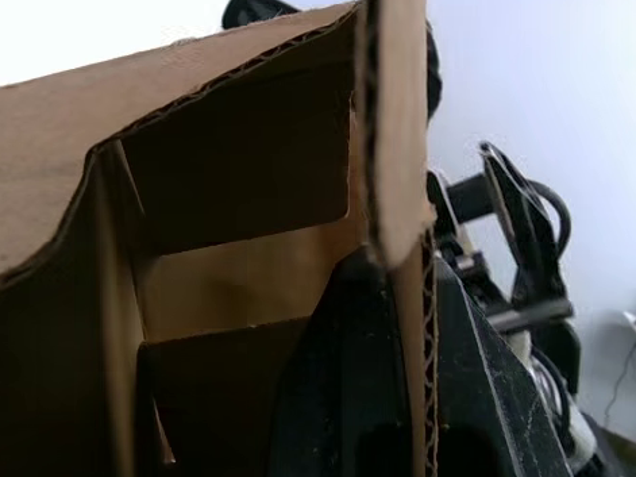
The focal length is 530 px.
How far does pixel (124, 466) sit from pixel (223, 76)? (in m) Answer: about 0.086 metres
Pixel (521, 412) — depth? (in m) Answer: about 0.064 metres
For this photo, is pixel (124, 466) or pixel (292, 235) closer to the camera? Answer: pixel (124, 466)
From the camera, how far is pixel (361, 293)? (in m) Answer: about 0.075 metres
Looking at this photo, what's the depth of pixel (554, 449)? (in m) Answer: about 0.062 metres
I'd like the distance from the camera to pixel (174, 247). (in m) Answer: about 0.149 metres
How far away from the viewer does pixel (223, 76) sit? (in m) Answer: about 0.064 metres
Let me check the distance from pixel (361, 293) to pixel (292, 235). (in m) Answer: about 0.083 metres
